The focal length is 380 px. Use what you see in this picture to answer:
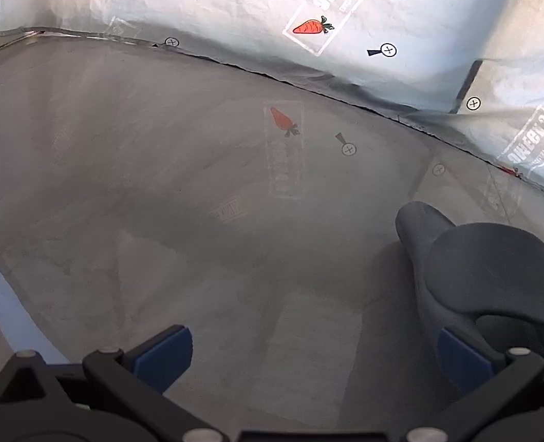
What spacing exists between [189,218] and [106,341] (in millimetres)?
136

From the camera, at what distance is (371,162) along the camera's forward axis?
0.485m

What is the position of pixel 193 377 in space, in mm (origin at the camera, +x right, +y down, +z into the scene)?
(-52, 98, 225)

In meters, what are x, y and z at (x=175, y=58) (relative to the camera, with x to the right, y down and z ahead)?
(-0.178, -0.290, 0.630)

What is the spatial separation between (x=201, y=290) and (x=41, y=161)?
23.0 cm

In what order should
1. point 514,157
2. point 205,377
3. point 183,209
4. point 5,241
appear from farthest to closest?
1. point 514,157
2. point 183,209
3. point 5,241
4. point 205,377

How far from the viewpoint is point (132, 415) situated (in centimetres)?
6.8

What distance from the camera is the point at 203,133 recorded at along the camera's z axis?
446 millimetres

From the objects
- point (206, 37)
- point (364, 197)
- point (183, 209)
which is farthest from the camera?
point (206, 37)

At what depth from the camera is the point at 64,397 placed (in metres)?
0.068

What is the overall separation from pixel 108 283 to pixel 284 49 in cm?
54.8

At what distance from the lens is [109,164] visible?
364mm

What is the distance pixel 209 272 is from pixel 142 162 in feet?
0.519

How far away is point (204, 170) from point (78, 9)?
0.569 m

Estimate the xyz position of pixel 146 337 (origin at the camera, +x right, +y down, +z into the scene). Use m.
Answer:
(-0.085, 0.076, 0.238)

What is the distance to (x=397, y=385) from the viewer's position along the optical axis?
247 millimetres

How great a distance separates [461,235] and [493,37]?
491 millimetres

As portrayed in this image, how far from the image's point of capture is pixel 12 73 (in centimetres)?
49.3

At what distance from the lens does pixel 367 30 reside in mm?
588

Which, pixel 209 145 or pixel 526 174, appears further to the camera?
pixel 526 174

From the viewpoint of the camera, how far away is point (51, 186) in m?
0.323

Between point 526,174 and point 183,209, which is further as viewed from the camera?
point 526,174

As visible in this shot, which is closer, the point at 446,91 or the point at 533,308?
the point at 533,308
